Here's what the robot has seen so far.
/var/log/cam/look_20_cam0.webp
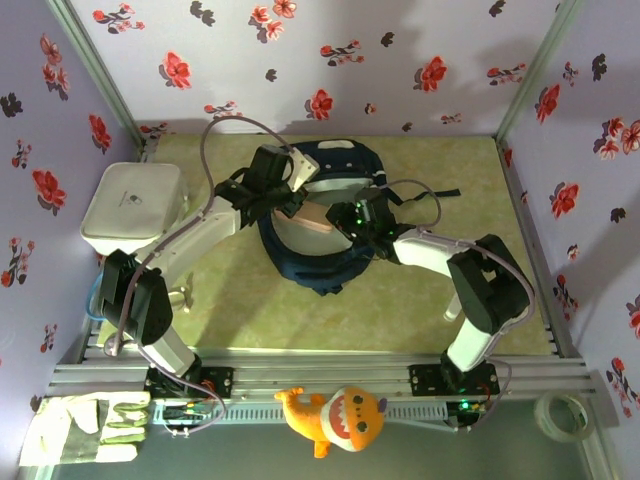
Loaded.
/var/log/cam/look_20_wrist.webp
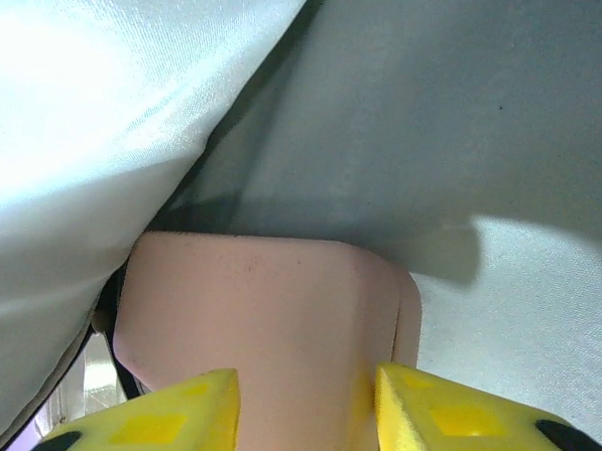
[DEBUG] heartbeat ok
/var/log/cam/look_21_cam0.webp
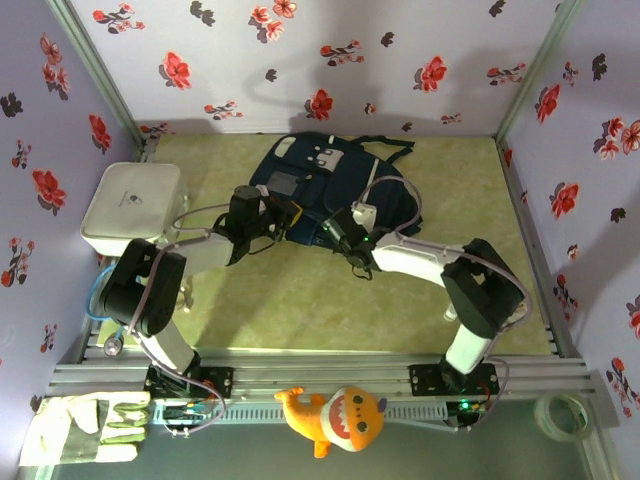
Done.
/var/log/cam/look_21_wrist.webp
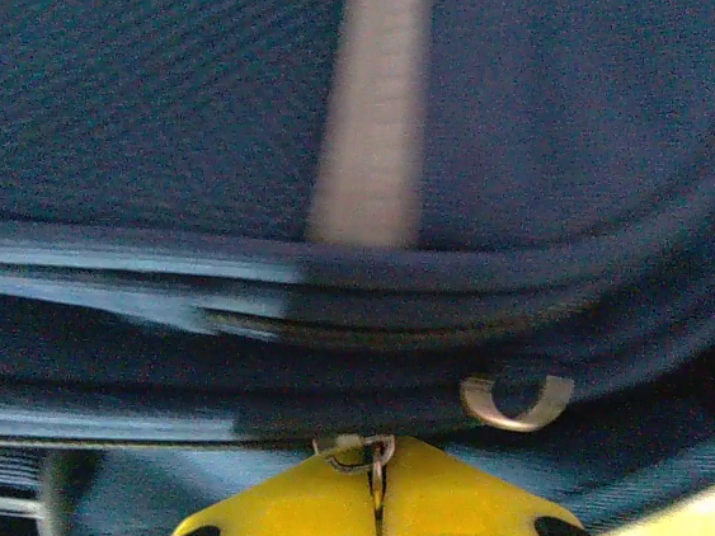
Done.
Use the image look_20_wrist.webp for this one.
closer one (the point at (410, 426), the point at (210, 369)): the point at (410, 426)
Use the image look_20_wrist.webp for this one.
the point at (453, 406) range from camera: 70 mm
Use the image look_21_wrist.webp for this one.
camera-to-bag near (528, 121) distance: 93 mm
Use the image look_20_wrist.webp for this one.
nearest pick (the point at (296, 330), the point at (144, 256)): the point at (296, 330)
